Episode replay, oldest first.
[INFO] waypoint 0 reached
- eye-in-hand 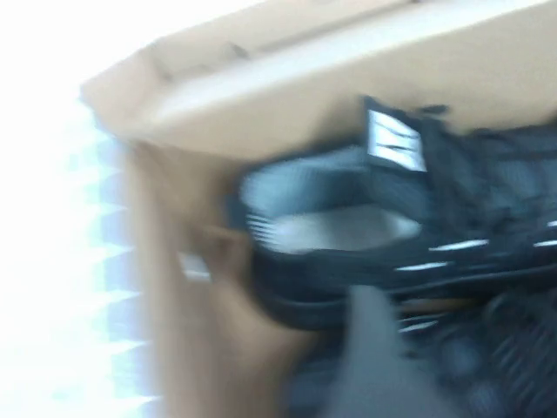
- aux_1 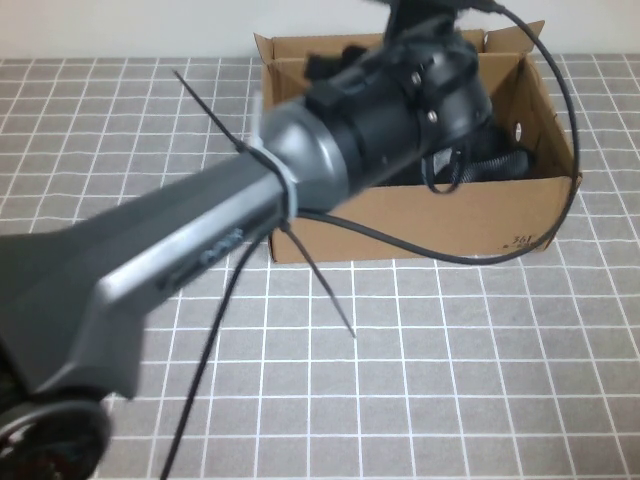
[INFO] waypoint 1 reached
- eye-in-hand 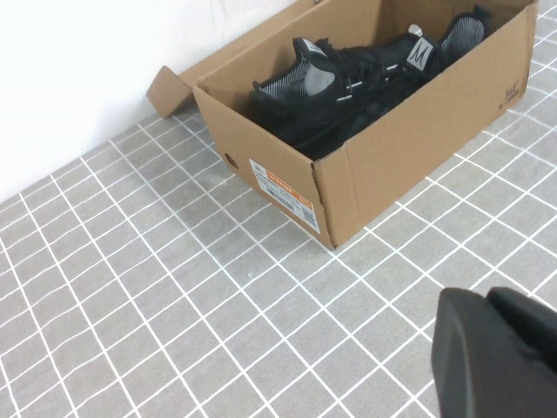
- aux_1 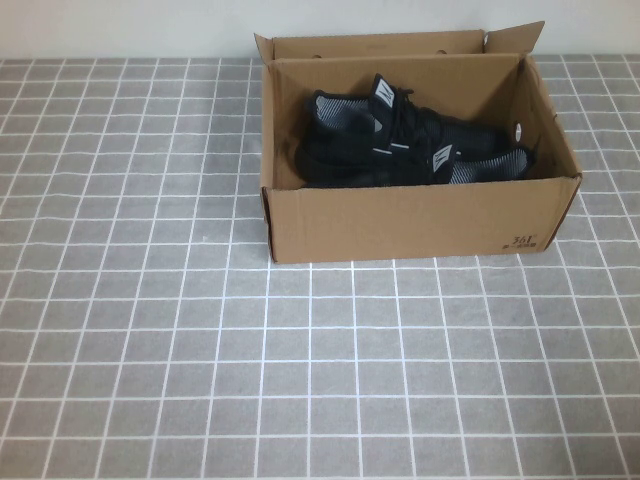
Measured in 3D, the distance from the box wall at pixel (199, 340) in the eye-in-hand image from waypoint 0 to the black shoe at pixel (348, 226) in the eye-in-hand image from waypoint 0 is 12.3 cm.
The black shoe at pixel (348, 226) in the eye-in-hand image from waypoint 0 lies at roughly 35.0 cm from the camera.
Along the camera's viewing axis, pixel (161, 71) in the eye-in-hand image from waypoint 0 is 48.9 cm out.
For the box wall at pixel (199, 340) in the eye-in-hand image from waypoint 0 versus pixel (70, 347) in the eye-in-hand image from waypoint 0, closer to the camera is the box wall at pixel (199, 340) in the eye-in-hand image from waypoint 0.
